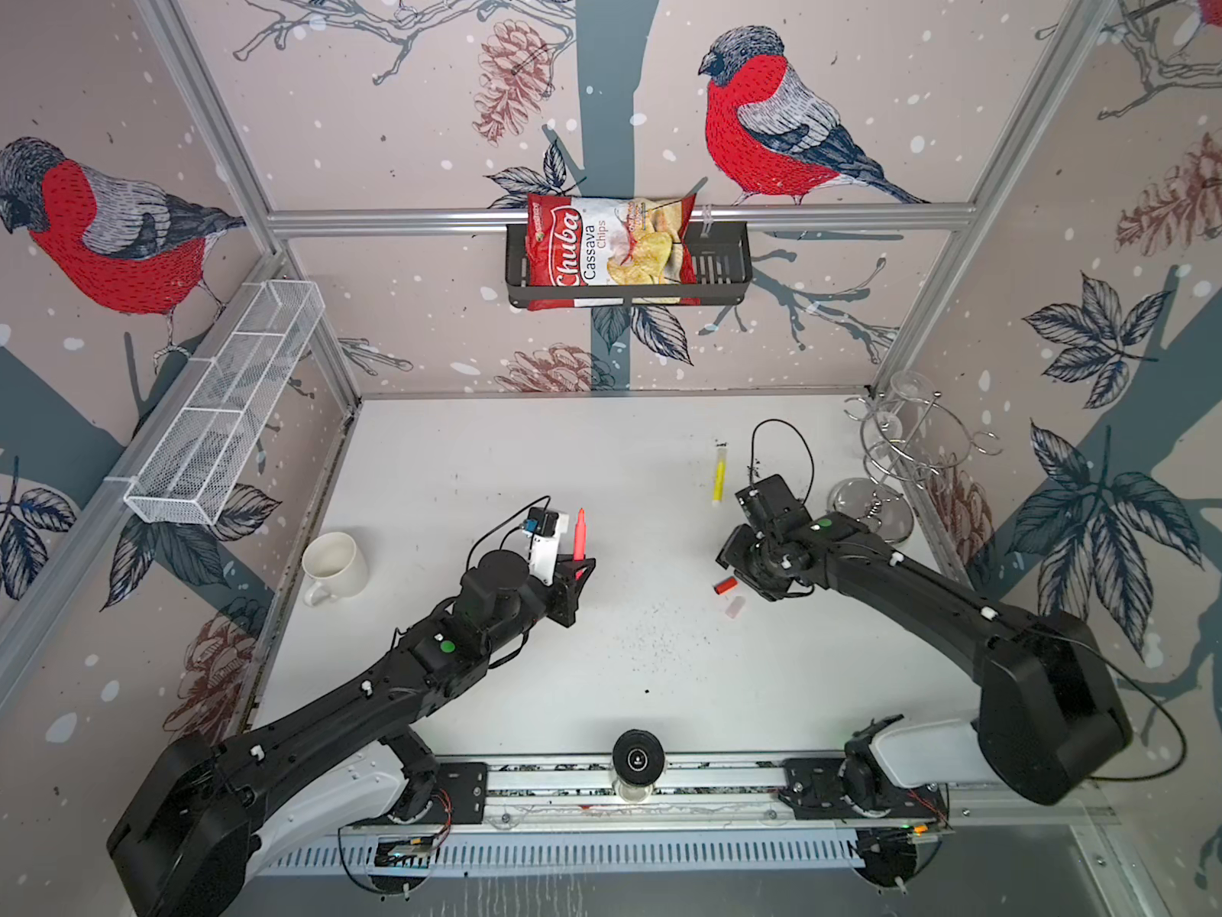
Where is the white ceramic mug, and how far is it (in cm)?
(335, 565), 89.4 cm
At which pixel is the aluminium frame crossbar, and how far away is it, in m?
(279, 220), 0.937 m
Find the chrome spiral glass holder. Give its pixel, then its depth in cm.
(914, 440), 115.2 cm
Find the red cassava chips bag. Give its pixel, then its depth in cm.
(573, 240), 89.1 cm
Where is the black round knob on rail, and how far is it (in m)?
(638, 756), 0.672 m
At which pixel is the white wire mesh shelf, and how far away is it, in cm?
(186, 480), 70.7 cm
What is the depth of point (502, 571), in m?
0.605
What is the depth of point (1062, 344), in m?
0.773
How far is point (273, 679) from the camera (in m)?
0.867
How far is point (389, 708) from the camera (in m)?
0.525
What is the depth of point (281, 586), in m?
1.000
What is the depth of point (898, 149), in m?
0.889
